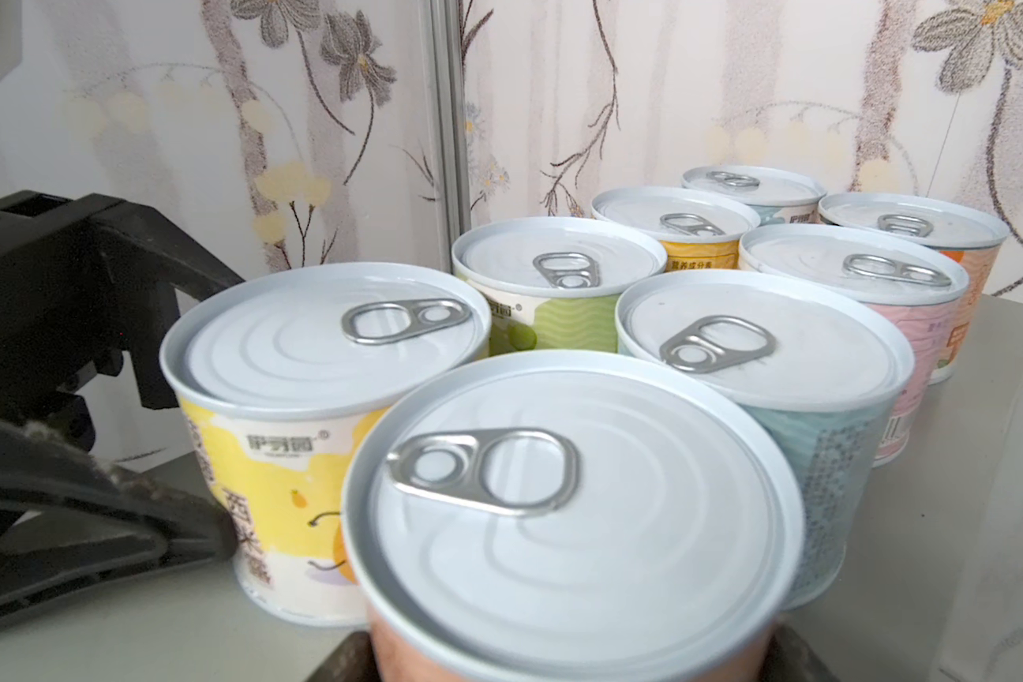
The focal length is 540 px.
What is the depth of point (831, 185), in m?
0.48
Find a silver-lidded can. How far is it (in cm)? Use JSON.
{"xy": [777, 341], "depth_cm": 14.1}
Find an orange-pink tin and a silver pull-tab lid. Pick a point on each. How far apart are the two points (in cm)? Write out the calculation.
Orange-pink tin: pixel (576, 518), depth ~ 8.3 cm
Silver pull-tab lid: pixel (461, 449), depth ~ 9.6 cm
Offset across the image ~ 2.2 cm
Depth offset = 9.6 - 8.3 = 1.3 cm
Straight-line distance = sqrt(offset across the image**2 + depth offset**2) = sqrt(2.2**2 + 1.3**2) = 2.6 cm
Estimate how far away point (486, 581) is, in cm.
7.3
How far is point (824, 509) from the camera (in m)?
0.13
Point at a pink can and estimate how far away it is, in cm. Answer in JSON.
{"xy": [908, 282], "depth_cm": 17.9}
